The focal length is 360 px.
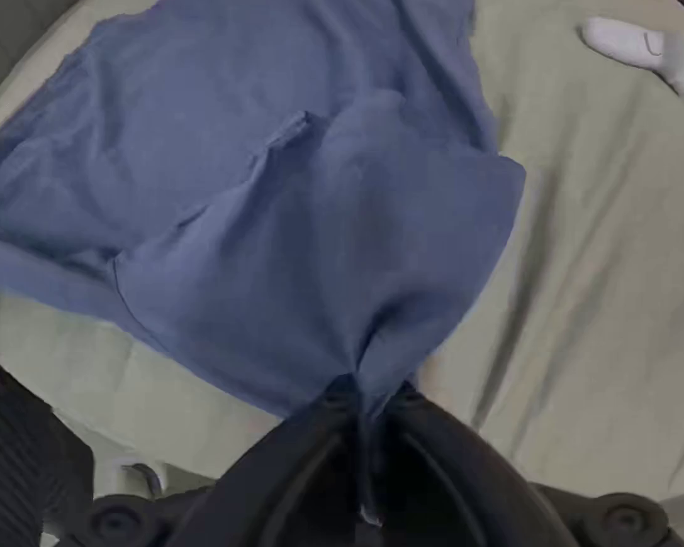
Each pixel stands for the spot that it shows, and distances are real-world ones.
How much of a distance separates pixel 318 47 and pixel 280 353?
0.736ft

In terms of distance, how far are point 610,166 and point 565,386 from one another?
14.3 cm

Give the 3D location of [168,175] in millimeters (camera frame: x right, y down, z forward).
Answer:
(-123, -66, 227)

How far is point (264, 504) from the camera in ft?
0.184

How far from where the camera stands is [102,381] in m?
0.202

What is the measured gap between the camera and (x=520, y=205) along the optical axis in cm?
18.2

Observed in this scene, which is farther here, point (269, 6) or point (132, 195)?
point (269, 6)

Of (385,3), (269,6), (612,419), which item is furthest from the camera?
(269,6)

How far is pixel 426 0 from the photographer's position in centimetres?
23.7

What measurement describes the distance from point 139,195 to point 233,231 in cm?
10.3

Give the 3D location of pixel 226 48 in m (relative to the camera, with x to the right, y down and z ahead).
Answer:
(-0.106, -0.195, 0.263)

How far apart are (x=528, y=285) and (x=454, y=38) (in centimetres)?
19.6

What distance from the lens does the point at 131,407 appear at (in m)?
0.192

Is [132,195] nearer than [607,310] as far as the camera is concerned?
No

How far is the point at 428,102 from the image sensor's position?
0.681 ft

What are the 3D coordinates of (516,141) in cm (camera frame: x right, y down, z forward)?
(11.1, -8.2, 19.8)

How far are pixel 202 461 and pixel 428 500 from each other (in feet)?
0.497

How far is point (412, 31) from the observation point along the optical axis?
22.8 centimetres

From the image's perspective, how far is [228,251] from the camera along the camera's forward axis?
17.9 cm

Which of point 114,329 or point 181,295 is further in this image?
point 114,329

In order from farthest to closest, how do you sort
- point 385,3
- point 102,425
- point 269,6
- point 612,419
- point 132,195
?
point 269,6, point 385,3, point 132,195, point 102,425, point 612,419

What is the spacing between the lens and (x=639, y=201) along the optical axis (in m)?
0.166

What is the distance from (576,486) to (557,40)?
0.332 meters
